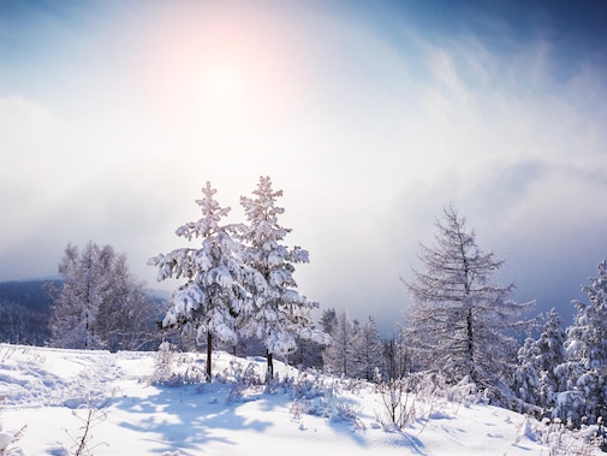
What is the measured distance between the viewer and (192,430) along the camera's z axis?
6974 millimetres

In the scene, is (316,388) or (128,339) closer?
(316,388)

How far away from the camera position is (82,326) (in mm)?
32172

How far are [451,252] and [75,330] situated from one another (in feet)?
91.6

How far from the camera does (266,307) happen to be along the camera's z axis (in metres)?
17.8

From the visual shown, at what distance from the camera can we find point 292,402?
9.33 meters

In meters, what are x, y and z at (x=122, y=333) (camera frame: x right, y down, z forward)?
(-16.42, 9.58, 37.56)

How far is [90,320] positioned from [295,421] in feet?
101

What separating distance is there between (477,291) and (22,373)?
17.8m

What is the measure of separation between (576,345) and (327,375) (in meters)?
18.0

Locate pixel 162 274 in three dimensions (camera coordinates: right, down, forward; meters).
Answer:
(-5.39, 1.80, 15.97)

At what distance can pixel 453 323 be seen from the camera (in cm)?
2002

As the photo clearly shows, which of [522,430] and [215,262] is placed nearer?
[522,430]

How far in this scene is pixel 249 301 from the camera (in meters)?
17.0

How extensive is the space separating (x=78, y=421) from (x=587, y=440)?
25.4 ft

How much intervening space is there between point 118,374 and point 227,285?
4.62 metres

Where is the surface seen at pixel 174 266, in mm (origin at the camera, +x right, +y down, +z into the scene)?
(-5019, 1508, 16294)

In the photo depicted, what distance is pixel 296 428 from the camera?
22.7ft

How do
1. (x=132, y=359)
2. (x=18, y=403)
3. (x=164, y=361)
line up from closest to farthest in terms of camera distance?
(x=18, y=403) < (x=164, y=361) < (x=132, y=359)

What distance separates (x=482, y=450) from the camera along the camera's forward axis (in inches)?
250

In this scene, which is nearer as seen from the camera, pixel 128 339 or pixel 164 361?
pixel 164 361

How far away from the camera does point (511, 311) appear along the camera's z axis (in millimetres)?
19902

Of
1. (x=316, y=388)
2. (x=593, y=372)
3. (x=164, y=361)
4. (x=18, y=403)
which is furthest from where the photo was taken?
(x=593, y=372)
